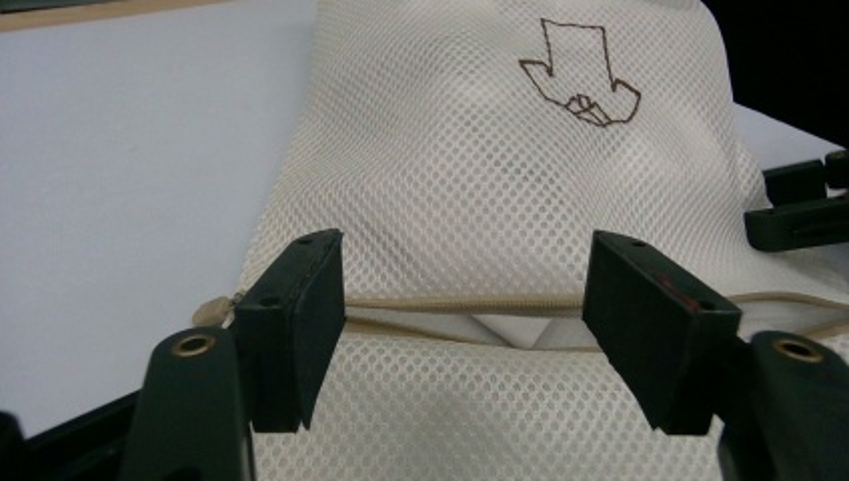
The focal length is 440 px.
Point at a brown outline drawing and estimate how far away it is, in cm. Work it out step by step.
Pixel: (581, 77)
Opposite edges: (547, 50), (640, 98)
Size in the image = √((640 − 547)² + (98 − 50)²) = 105 px
True size ≈ 4.9 cm
Distance = focal length × true size ÷ size in the image = 440 × 4.9 ÷ 105 = 20.5 cm
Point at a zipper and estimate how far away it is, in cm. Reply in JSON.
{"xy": [461, 303], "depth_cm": 15.4}
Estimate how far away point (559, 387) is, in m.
0.150
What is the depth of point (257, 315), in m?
0.068
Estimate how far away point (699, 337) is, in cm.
6.5
